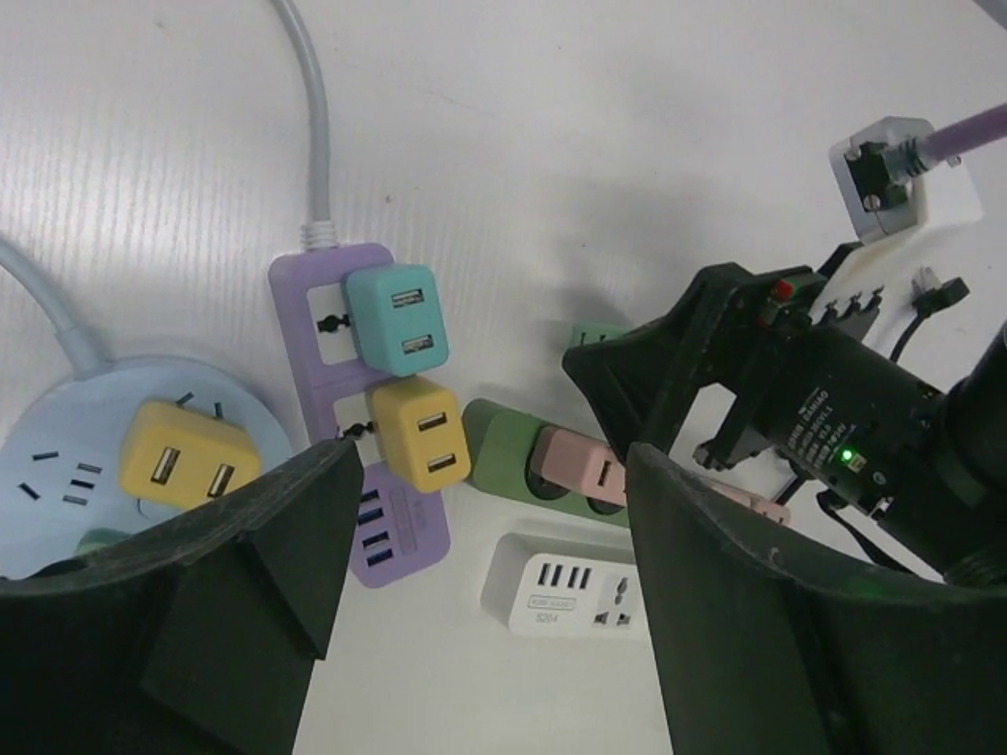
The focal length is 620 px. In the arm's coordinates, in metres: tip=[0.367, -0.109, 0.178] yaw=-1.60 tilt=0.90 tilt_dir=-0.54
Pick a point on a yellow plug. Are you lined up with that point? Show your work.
Yellow plug: pixel (183, 456)
Going straight down, the gripper lands at: (335, 380)
Offset right in the picture ~ -0.063 m
Offset up in the picture ~ -0.016 m
Picture right, in the arm's axes = (cos(yaw), sin(yaw)) = (cos(-1.60), sin(-1.60)) = (-0.029, -1.000)
Picture up, in the arm's axes = (-sin(yaw), cos(yaw)) = (1.000, -0.029)
Move = offset right * picture right + offset up * picture up = -0.063 * (-0.029, -1.000) + (-0.016) * (1.000, -0.029) = (-0.014, 0.063) m
Goal = tip + move = (0.367, -0.109) + (-0.014, 0.063) = (0.353, -0.046) m
Length of the move = sqrt((-0.014)**2 + 0.063**2) = 0.065 m
Lined up (within 0.02 m)? 0.065 >= 0.02, so no
